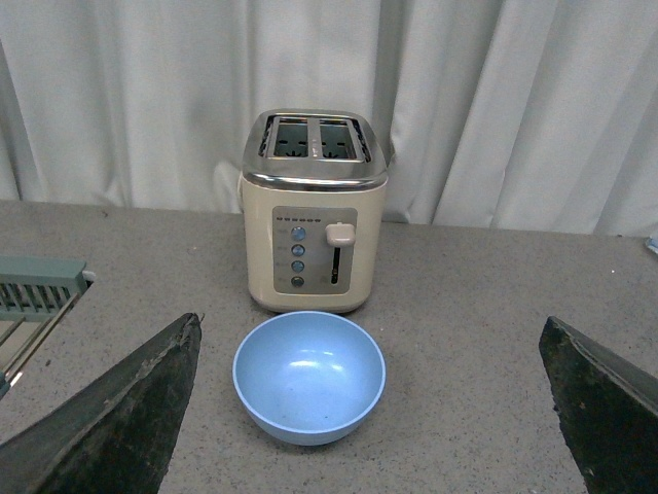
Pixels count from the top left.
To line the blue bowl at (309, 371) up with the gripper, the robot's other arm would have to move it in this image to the right.
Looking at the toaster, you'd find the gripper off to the right in this shot.
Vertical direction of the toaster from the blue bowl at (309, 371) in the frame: up
